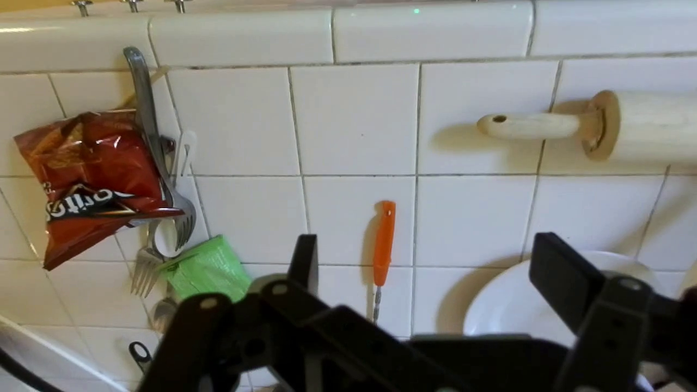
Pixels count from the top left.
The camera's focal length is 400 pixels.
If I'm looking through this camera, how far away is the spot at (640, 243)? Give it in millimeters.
394 mm

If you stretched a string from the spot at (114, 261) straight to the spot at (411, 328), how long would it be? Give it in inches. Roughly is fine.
14 in

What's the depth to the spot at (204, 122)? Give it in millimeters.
375 mm

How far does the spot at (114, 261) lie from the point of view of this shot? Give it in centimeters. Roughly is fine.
47 cm

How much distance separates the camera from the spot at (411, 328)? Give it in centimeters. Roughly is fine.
48 cm

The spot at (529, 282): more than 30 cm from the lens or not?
yes

